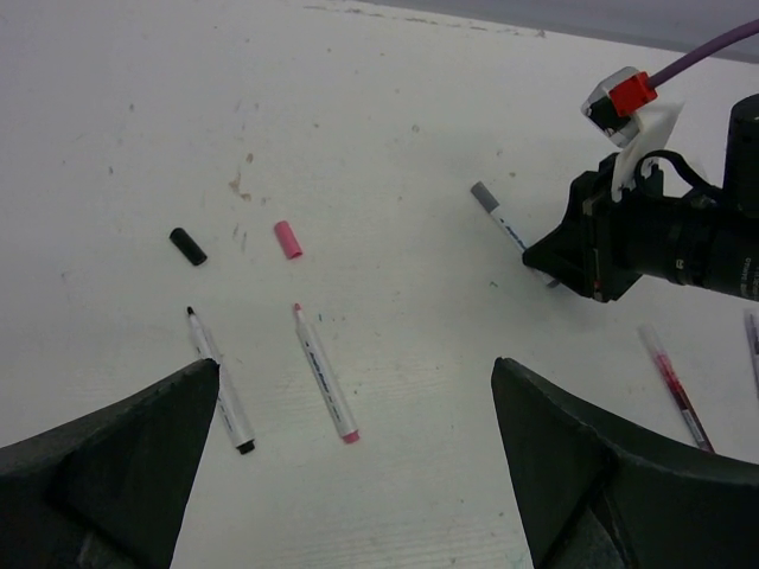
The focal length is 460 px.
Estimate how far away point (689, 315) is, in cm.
46.8
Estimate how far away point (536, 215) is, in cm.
45.8
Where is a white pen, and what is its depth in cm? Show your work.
Pixel: (235, 421)
Endpoints: (188, 307), (248, 451)
Size in pixels = sqrt((248 - 188)^2 + (451 - 307)^2) = 156 px
Physical size ≈ 11.1 cm
Depth = focal length * physical size / size in pixels = 460 * 11.1 / 156 = 32.7 cm
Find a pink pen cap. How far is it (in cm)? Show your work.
Pixel: (288, 242)
Endpoints: (278, 222), (296, 257)
Size in pixels = sqrt((296 - 278)^2 + (257 - 222)^2) = 39 px
Physical size ≈ 3.2 cm
Depth = focal length * physical size / size in pixels = 460 * 3.2 / 39 = 37.7 cm
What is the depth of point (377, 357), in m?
0.37
